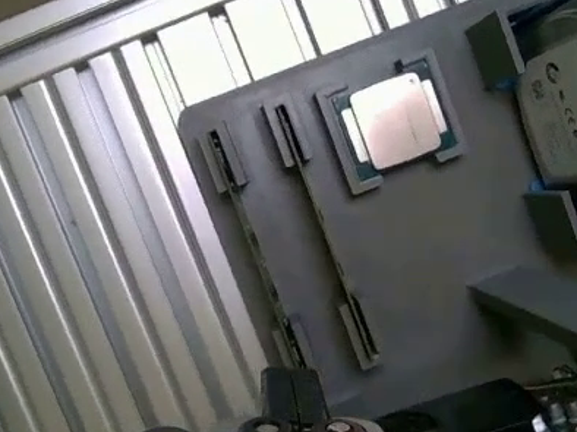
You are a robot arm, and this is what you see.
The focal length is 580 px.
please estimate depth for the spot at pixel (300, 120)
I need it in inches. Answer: 12
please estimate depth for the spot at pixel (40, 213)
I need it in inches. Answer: 12
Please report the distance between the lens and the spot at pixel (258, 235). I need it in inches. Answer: 12
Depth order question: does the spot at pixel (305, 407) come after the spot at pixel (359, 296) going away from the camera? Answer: no
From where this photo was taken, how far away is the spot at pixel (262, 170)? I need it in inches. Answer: 12
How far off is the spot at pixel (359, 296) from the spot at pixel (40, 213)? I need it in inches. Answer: 7
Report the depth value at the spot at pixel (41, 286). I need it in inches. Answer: 12
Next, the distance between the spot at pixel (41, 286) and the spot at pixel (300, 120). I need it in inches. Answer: 7
